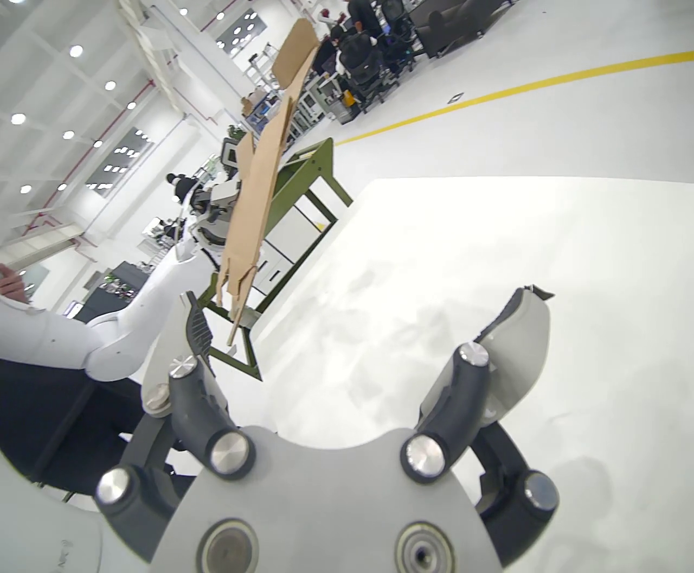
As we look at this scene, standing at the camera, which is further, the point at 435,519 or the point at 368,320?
the point at 368,320

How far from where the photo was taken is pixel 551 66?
1546 millimetres

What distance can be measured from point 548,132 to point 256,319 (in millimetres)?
1703

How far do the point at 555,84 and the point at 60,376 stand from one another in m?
2.568

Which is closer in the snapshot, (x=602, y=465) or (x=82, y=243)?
(x=602, y=465)

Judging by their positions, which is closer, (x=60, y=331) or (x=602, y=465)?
(x=602, y=465)

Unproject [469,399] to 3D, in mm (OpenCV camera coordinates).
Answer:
(34, 32, 65)

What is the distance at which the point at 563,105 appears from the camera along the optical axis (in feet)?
4.207

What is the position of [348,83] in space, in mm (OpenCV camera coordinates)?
(179, -3053, 4037)

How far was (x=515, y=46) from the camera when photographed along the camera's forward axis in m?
2.054

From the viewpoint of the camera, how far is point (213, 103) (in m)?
5.551

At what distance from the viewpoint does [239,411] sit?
156.0 centimetres

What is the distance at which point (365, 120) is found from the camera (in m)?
4.069

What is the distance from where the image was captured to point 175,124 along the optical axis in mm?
5596

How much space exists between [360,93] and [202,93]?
3744mm

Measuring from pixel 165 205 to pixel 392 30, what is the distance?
5375mm

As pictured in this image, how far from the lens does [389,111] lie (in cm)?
352.6
